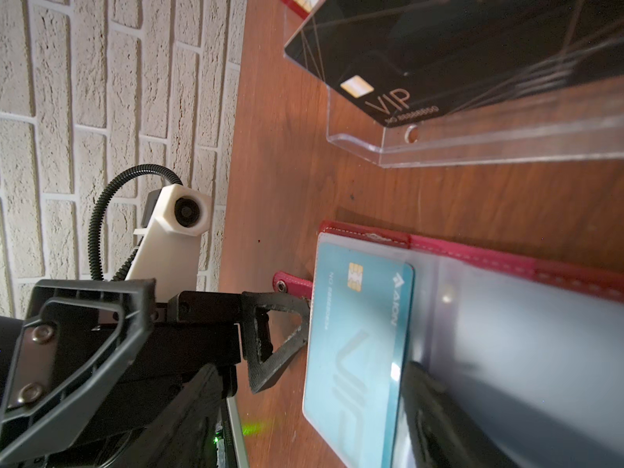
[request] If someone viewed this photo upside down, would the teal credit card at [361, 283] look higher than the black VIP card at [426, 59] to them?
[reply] yes
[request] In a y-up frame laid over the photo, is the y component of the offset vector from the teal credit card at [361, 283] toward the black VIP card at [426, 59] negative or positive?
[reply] positive
